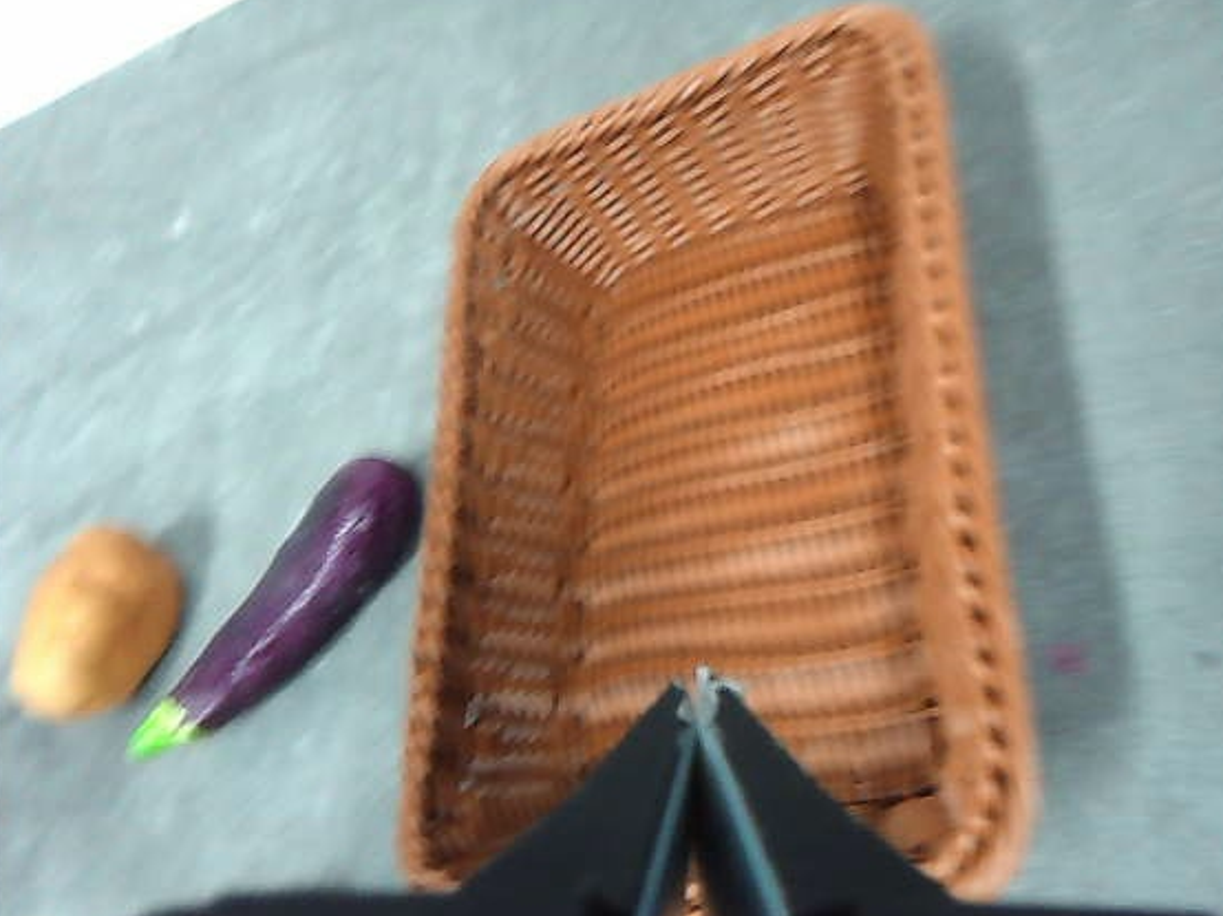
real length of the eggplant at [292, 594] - 6.5 inches
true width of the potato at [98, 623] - 2.5 inches
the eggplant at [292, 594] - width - 1.5 inches
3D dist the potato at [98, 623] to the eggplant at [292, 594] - 4.2 inches
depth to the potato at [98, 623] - 17.9 inches
